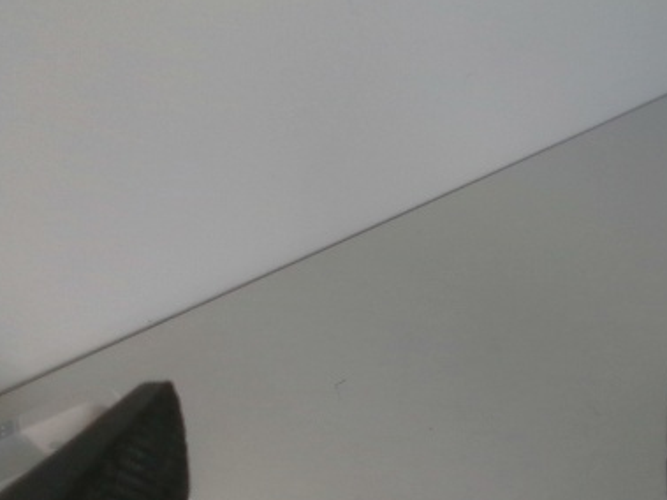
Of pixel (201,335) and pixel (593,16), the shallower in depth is pixel (593,16).
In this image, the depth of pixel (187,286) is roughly 62.5 centimetres.
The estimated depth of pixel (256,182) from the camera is 56.5 centimetres.
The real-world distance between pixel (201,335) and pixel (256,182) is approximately 13.9 centimetres.
